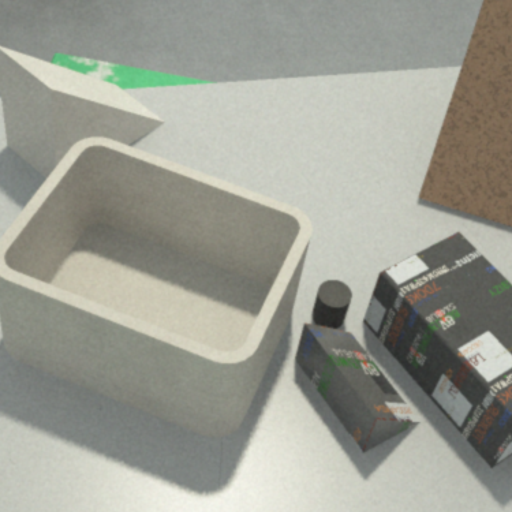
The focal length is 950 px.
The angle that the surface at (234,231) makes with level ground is 90°.
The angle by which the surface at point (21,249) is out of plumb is 0°.
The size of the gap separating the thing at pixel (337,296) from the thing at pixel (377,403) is 0.6 cm.
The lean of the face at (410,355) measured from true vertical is 0°.
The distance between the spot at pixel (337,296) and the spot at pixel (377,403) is 7.0 cm.
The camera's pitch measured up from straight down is 40°.
